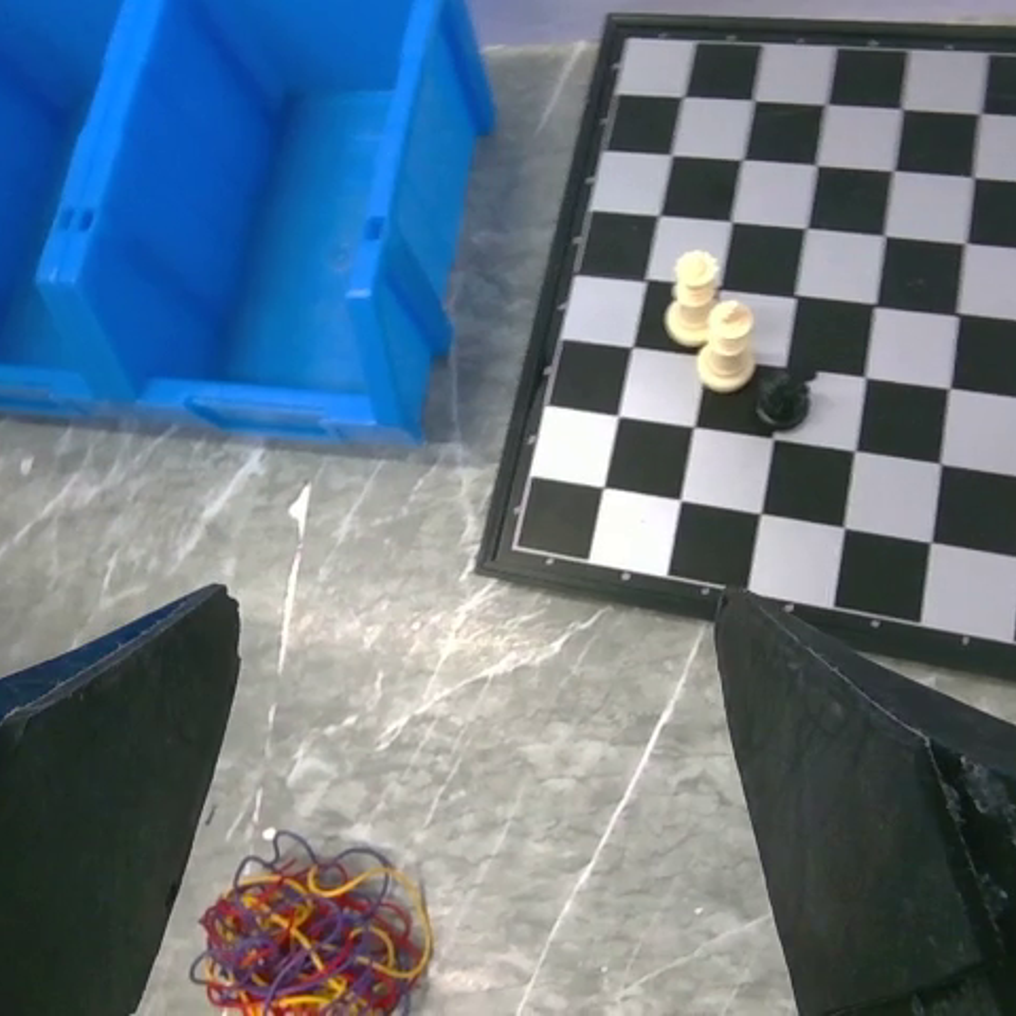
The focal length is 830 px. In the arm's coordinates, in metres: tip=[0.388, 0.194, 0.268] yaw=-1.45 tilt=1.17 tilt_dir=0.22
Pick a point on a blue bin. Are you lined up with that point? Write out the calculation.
Blue bin: pixel (250, 252)
Where the gripper would land if lowered straight down: (619, 694)
Error right in the picture ≈ -0.204 m
Error up in the picture ≈ 0.252 m
Picture right, in the arm's axes = (cos(yaw), sin(yaw)) = (cos(-1.45), sin(-1.45)) = (0.121, -0.993)
Picture up, in the arm's axes = (-sin(yaw), cos(yaw)) = (0.993, 0.121)
Move = error right · picture right + error up · picture up = -0.204 · (0.121, -0.993) + 0.252 · (0.993, 0.121) = (0.226, 0.233) m
New position = tip + move = (0.388, 0.194) + (0.226, 0.233) = (0.614, 0.427) m
Length of the move = √(0.226² + 0.233²) = 0.325 m
Lined up (within 0.02 m)? 0.325 ≥ 0.02, so no
